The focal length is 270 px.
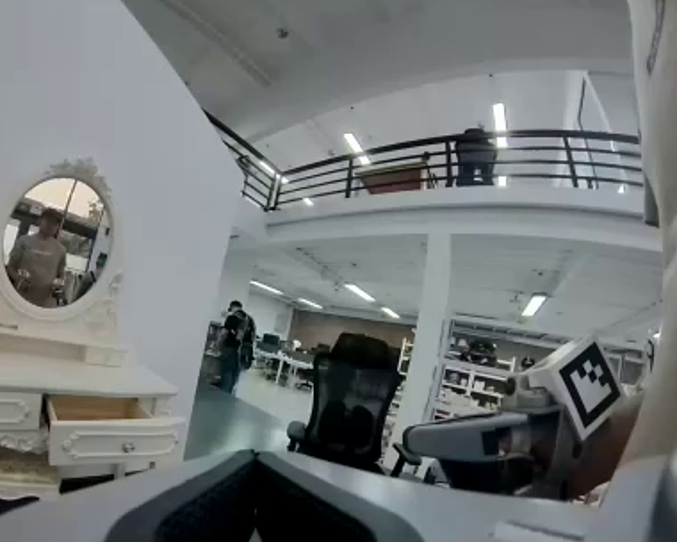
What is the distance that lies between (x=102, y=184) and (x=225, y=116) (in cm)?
487.4

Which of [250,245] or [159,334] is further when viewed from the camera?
[250,245]

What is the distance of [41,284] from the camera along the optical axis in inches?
26.80

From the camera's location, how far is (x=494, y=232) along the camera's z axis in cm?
279.1

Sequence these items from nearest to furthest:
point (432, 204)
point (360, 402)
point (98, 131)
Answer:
point (98, 131), point (360, 402), point (432, 204)

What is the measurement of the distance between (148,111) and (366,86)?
14.063 feet

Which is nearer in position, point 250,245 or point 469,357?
point 469,357

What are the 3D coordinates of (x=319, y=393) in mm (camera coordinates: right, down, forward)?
(-87, 728, 1512)

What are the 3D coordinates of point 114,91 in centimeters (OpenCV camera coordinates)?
(-102.1, -98.1, 95.6)

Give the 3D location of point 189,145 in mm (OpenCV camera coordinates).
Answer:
(-826, -787, 1394)

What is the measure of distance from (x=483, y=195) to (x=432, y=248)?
2.668ft

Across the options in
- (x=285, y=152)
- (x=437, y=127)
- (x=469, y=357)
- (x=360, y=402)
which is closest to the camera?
(x=360, y=402)

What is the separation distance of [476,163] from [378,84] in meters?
2.23

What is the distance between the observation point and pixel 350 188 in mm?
4019

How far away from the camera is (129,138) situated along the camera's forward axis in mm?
1038

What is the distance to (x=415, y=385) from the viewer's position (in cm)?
254.8

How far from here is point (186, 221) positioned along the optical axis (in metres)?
1.37

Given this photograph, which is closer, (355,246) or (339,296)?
(355,246)

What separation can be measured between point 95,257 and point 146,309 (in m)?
0.37

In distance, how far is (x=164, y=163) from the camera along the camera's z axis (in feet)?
4.04

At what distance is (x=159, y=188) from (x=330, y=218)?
2909mm

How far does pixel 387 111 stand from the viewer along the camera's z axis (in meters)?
5.11

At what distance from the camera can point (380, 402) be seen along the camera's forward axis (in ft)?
5.07
